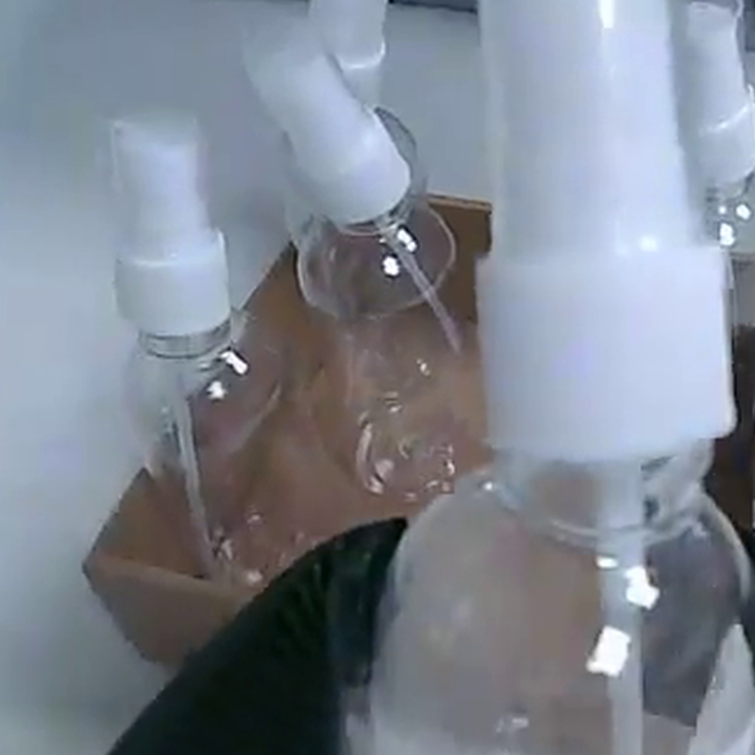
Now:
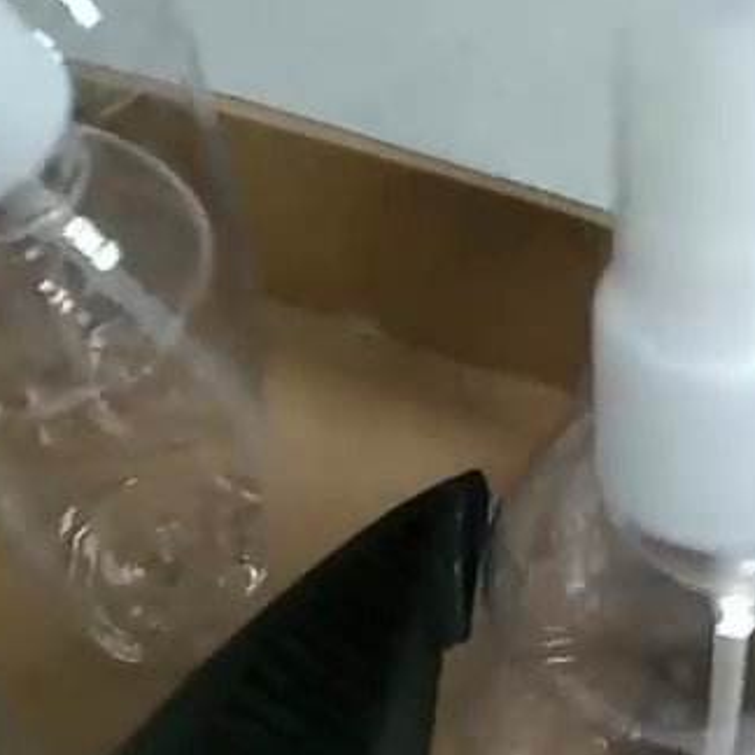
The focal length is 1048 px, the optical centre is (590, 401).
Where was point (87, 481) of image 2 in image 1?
[396, 366]
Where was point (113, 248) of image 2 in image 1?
[413, 243]
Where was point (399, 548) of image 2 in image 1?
on the gripper
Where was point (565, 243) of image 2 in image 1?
hidden
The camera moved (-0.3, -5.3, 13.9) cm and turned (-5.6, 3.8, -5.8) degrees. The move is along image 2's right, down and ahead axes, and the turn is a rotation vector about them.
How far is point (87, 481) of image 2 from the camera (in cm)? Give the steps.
Same point in image 1: (396, 366)
Lens distortion: small
Corrected for the turn = (396, 366) rotated by (5.6, -3.8, 5.8) degrees = (331, 238)
Disparity in x = 331 - 87 = 244 px
Pixels from centre = 331 - 590 = -259 px
Depth = (focal length * move right - pixels from centre * move ahead) / disparity = (1048 * (-0.3) - (-259) * 13.9) / 244 = (-314.4 - (-3600.1)) / 244 = 3285.7 / 244 = 13.5 cm
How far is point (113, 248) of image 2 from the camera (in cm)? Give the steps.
Same point in image 1: (413, 243)
Lens distortion: small
Corrected for the turn = (413, 243) rotated by (5.6, -3.8, 5.8) degrees = (359, 112)
Disparity in x = 359 - 113 = 246 px
Pixels from centre = 359 - 590 = -231 px
Depth = (focal length * move right - pixels from centre * move ahead) / disparity = (1048 * (-0.3) - (-231) * 13.9) / 246 = (-314.4 - (-3210.9)) / 246 = 2896.5 / 246 = 11.8 cm
